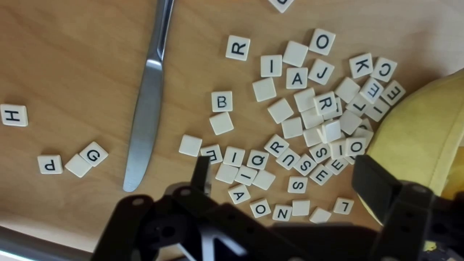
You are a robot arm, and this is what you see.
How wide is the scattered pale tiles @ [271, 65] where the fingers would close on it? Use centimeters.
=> About 1.9 cm
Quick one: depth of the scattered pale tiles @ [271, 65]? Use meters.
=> About 0.237 m
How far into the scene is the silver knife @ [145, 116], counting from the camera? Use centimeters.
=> About 24.5 cm
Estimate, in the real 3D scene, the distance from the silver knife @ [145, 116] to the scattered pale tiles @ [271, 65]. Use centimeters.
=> About 12.3 cm
